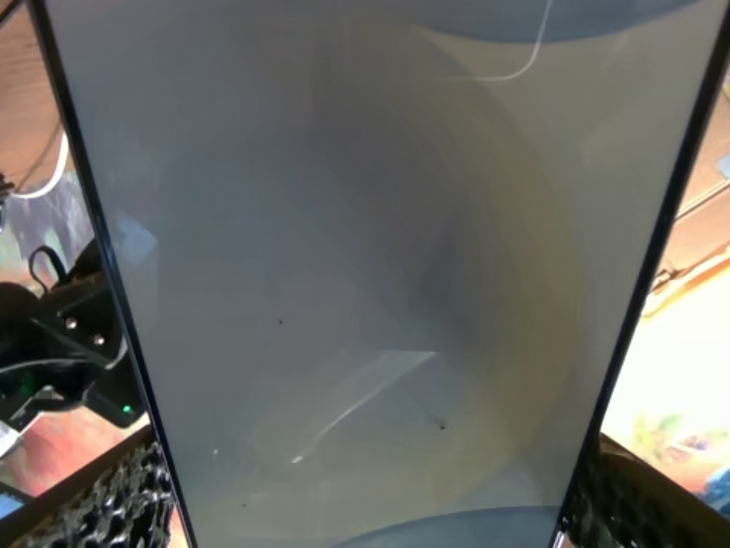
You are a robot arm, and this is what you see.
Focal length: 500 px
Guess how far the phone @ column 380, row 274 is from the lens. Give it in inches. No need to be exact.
3 inches.
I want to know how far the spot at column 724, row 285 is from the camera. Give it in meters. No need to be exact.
0.90 meters.
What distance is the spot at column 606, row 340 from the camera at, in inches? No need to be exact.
3 inches.
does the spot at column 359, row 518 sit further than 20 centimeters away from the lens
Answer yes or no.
No.
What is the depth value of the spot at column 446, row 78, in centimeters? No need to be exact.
6 centimeters.
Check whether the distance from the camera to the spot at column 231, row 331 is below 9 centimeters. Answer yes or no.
Yes.
